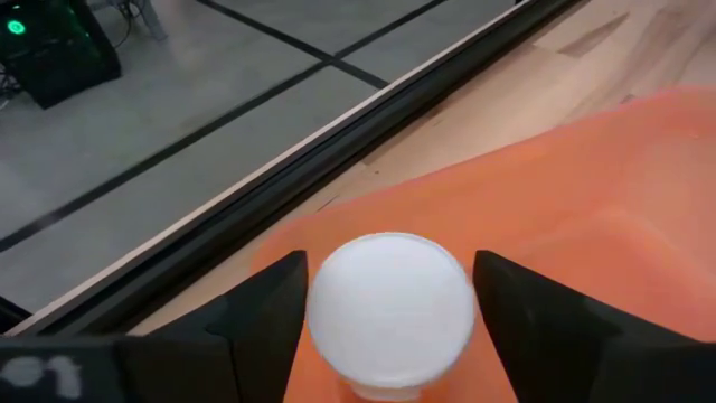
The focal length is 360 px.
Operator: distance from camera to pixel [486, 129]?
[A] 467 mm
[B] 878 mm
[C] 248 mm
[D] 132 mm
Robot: C
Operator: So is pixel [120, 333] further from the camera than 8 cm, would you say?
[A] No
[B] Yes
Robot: B
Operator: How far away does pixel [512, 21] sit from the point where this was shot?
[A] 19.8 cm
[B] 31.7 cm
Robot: B
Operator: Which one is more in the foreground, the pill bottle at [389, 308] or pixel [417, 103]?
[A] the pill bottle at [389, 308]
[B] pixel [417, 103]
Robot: A
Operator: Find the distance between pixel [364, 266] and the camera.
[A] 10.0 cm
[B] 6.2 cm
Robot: A
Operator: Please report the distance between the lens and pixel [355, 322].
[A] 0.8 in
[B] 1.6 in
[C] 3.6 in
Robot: C
